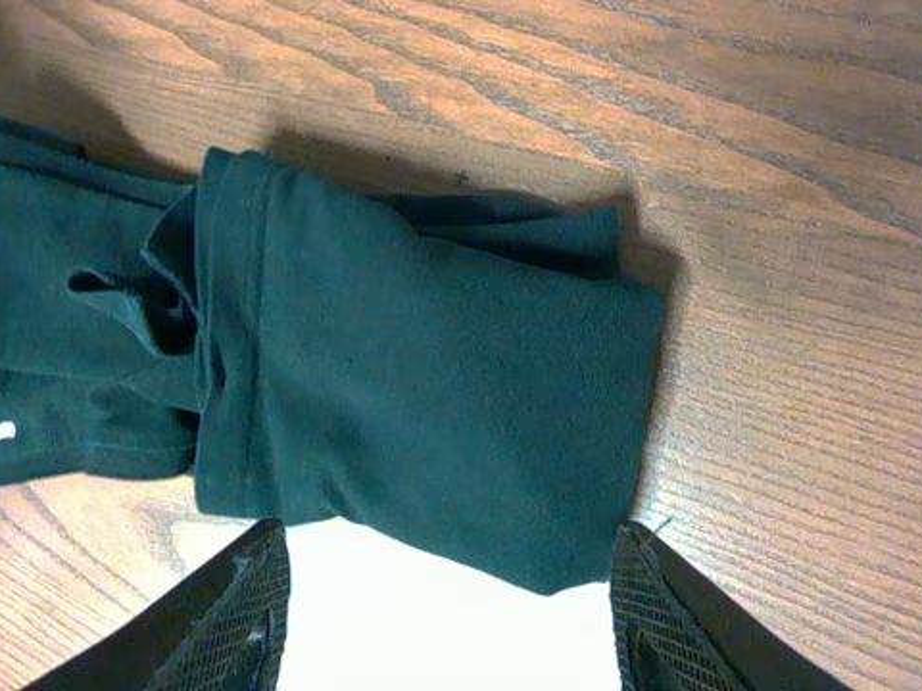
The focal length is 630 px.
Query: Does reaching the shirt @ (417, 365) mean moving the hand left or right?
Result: Left
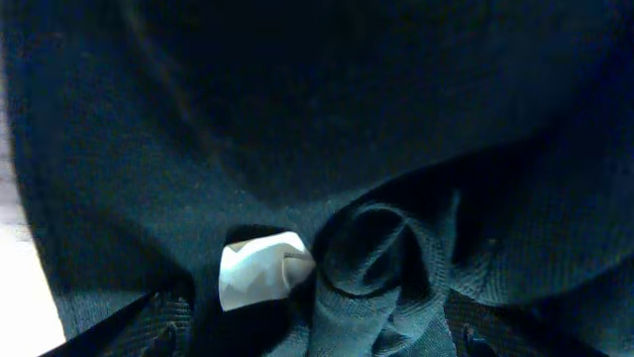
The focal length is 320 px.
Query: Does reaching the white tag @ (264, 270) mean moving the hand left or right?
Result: Left
